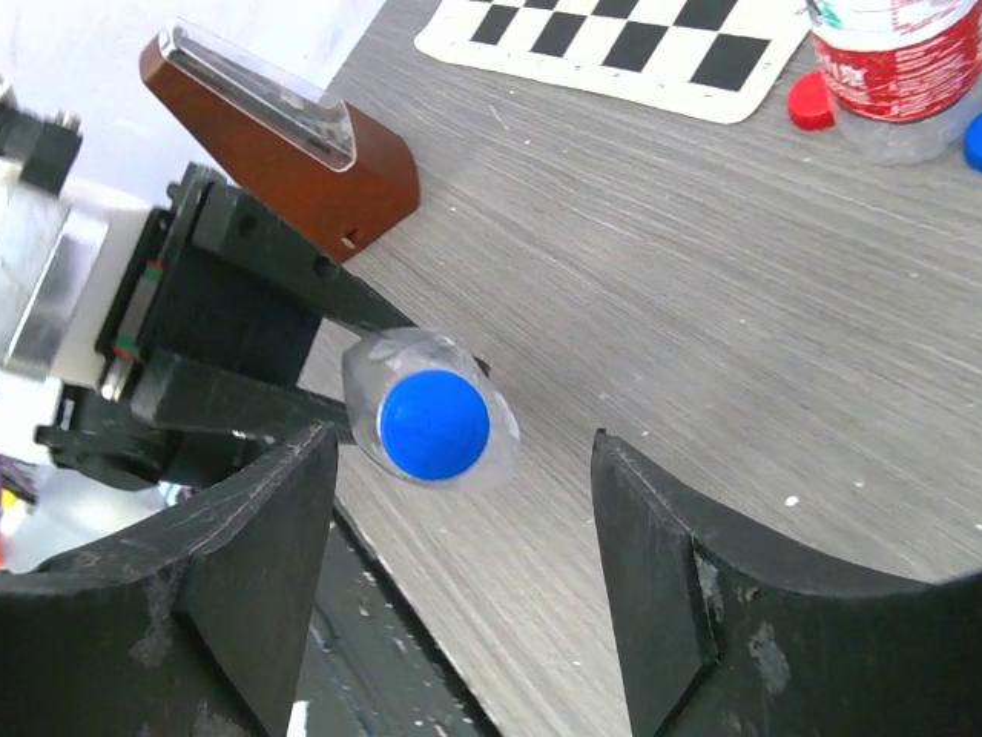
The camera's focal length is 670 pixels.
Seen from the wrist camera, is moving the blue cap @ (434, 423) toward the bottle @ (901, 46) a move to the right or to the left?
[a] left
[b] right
b
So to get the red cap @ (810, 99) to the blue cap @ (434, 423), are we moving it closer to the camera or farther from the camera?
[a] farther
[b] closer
b
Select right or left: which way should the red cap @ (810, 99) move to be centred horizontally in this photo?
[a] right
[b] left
b
